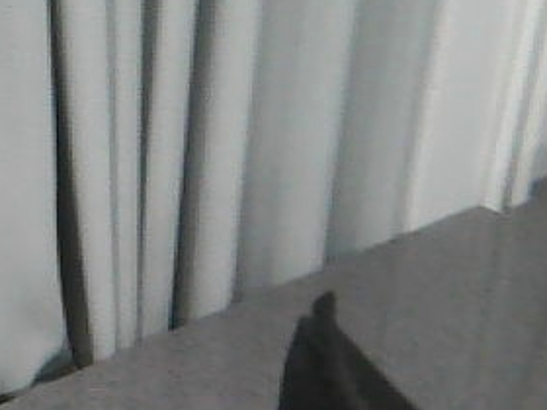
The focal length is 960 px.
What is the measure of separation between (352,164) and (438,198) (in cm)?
14.0

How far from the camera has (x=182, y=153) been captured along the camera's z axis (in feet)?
2.539

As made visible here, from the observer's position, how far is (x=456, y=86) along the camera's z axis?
1.001 meters

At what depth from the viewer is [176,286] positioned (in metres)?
0.856

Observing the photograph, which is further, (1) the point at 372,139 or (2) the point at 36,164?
(1) the point at 372,139

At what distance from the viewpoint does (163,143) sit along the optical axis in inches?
29.45

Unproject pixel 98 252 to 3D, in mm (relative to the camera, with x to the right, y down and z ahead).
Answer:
(-132, 37, 726)

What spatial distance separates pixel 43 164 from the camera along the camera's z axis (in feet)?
2.202

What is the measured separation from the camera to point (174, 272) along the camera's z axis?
2.751ft

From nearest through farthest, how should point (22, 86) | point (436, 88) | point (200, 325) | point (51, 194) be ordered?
point (22, 86) → point (51, 194) → point (200, 325) → point (436, 88)

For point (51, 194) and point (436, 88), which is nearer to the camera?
point (51, 194)

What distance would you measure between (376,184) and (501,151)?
17.7 centimetres

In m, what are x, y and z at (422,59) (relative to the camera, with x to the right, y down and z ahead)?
(0.143, -0.141, 0.953)

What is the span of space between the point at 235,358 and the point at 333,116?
237mm

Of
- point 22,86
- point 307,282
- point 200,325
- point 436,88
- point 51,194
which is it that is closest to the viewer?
point 22,86

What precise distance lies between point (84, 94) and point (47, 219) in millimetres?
100

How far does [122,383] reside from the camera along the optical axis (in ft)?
2.384

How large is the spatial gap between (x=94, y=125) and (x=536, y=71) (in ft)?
1.811

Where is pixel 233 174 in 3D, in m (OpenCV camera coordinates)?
(-0.033, -0.025, 0.813)

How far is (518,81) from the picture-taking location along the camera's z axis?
3.426ft

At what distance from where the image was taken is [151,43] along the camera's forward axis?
0.715 metres

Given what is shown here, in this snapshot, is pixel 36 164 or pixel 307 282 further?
pixel 307 282

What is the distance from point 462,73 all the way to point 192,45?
36.3 cm
